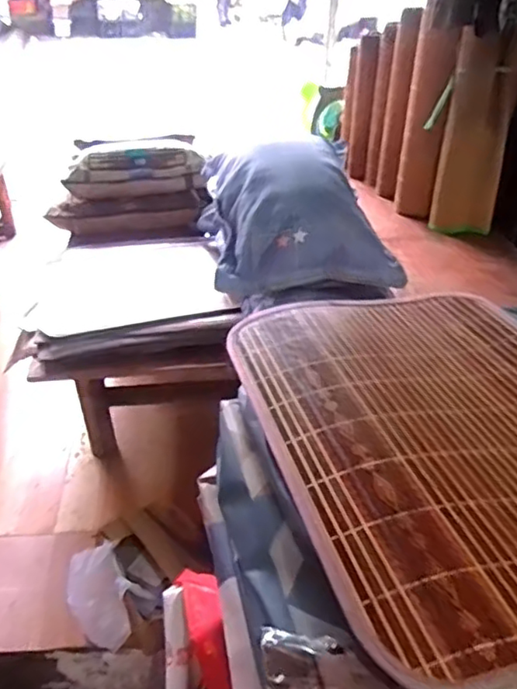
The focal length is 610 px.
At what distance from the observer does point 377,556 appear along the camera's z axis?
1.742 feet

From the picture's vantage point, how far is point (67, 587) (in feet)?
4.148

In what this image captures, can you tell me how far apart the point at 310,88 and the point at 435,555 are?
2.511 m

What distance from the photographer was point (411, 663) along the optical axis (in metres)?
0.450

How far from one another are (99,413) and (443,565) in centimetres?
132.3

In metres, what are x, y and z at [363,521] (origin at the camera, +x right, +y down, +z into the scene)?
(0.097, 0.163, 0.566)

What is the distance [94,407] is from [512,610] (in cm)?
135.7

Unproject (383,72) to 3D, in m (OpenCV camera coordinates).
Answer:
(0.424, -0.934, 2.192)

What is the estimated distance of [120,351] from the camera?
1.388m

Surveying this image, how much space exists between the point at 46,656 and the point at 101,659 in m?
0.117

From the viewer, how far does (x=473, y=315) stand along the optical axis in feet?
3.015

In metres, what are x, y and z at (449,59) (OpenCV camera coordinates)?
(0.536, -0.807, 1.823)

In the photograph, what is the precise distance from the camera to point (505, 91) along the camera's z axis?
1.866 m

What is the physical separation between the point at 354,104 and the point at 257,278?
1423 mm

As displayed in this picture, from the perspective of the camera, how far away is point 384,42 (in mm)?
2159

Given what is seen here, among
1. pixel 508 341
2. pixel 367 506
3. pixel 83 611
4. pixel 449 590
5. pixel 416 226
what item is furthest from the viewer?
pixel 416 226

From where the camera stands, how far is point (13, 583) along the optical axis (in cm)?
134.2

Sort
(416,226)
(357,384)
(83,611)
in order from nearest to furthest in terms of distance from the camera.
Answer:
(357,384) < (83,611) < (416,226)

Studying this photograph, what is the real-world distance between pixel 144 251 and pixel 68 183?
0.363 metres

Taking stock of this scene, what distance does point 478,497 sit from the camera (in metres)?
0.589

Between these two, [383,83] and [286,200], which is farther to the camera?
[383,83]

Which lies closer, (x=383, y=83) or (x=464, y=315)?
(x=464, y=315)

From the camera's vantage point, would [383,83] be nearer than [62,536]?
No
